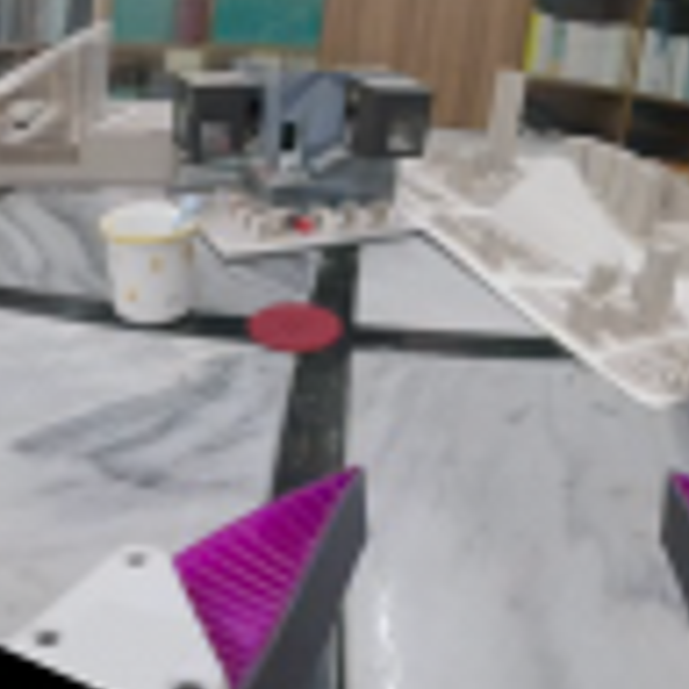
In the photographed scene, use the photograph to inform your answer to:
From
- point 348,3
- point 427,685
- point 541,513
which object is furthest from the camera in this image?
point 348,3

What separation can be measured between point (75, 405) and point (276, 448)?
17.1 cm

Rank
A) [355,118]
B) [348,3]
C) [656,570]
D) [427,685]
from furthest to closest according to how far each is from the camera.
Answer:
[348,3] > [355,118] > [656,570] > [427,685]

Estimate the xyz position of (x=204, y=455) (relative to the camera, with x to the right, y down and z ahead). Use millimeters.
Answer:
(-102, 80, 437)

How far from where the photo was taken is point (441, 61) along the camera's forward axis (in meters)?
2.114

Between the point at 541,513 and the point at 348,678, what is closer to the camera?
the point at 348,678

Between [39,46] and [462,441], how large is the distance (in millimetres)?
2607

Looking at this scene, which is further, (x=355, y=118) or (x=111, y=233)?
(x=355, y=118)

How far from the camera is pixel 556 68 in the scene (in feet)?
6.897

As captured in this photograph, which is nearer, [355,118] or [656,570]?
[656,570]

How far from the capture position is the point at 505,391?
522 millimetres

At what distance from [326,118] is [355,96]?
46 mm

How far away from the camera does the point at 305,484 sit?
417mm

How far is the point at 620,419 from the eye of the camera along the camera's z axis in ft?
1.585

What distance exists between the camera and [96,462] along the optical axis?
416mm

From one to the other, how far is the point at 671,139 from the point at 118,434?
2844 mm

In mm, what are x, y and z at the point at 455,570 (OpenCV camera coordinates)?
(58, 135, 353)

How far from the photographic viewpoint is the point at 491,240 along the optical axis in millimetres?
737

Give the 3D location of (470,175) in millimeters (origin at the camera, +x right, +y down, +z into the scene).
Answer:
(219, -300, 1075)

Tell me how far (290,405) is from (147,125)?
2.243 feet

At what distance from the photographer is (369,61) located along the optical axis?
2.133 metres

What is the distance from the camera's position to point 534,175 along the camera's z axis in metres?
0.875

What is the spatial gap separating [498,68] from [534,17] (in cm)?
24.0
